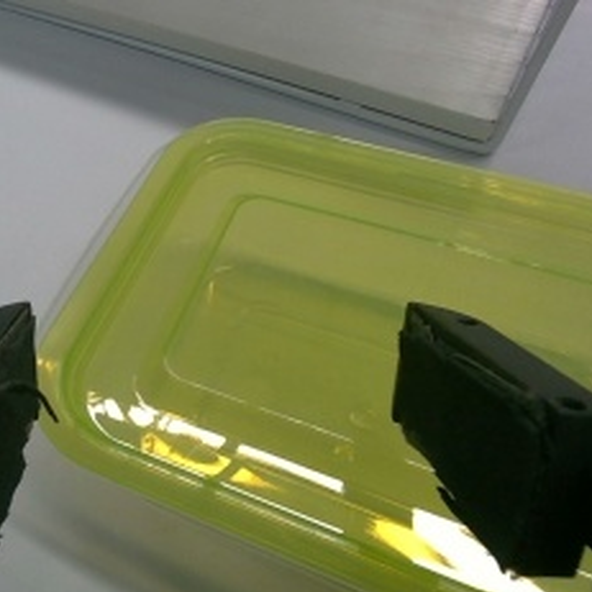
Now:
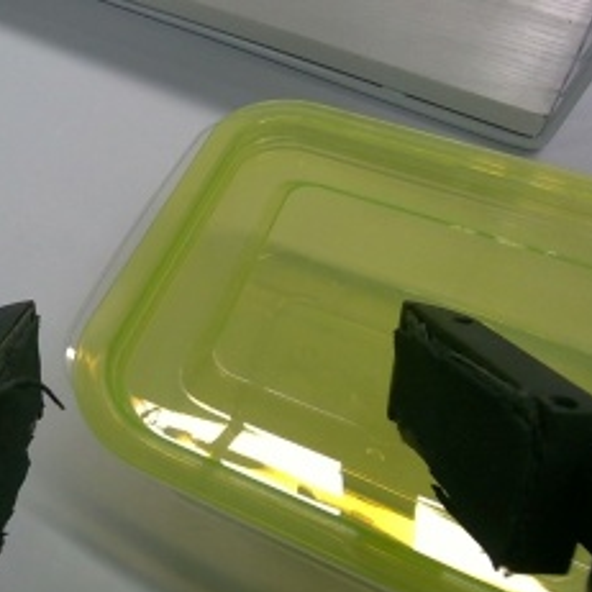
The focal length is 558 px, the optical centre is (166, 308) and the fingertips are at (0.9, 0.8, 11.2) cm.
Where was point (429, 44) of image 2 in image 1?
[382, 57]
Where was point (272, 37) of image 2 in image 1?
[233, 56]
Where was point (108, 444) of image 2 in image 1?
[69, 453]
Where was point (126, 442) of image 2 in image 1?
[88, 451]
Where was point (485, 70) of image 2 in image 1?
[435, 80]
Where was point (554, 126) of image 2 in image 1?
[503, 131]
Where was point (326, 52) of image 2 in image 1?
[284, 69]
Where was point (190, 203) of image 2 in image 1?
[148, 217]
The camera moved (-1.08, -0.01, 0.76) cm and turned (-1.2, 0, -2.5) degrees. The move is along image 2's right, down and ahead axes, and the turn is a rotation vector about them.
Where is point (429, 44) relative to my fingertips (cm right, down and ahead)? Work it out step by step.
In image 1: (382, 57)
Lens distortion: small
Corrected for the turn = (382, 57) rotated by (1.2, 0, 2.5) degrees = (395, 53)
Shift in x = 395 - 429 = -34 px
Pixels from centre = 395 - 166 = 229 px
Depth = (focal length * move right - pixels from centre * move ahead) / shift = (558 * (-1.08) - 229 * 0.76) / (-34) = (-602.64 - 174.04) / (-34) = -776.68 / (-34) = 22.8 cm
Right of the camera: about 10.9 cm
Down from the camera: about -11.0 cm
From the fingertips = (right, down, depth) - fingertips = (10.9, -11.0, 22.8) - (0.9, 0.8, 11.2) = (10.0, -11.8, 11.6) cm
Between the fingers? no
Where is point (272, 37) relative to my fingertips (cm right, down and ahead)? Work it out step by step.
In image 1: (233, 56)
Lens distortion: small
Corrected for the turn = (233, 56) rotated by (1.2, 0, 2.5) degrees = (245, 45)
Shift in x = 245 - 272 = -27 px
Pixels from centre = 245 - 166 = 79 px
Depth = (focal length * move right - pixels from centre * move ahead) / shift = (558 * (-1.08) - 79 * 0.76) / (-27) = (-602.64 - 60.04) / (-27) = -662.68 / (-27) = 24.5 cm
Right of the camera: about 4.7 cm
Down from the camera: about -12.1 cm
From the fingertips = (right, down, depth) - fingertips = (4.7, -12.1, 24.5) - (0.9, 0.8, 11.2) = (3.8, -12.9, 13.3) cm
Between the fingers? no
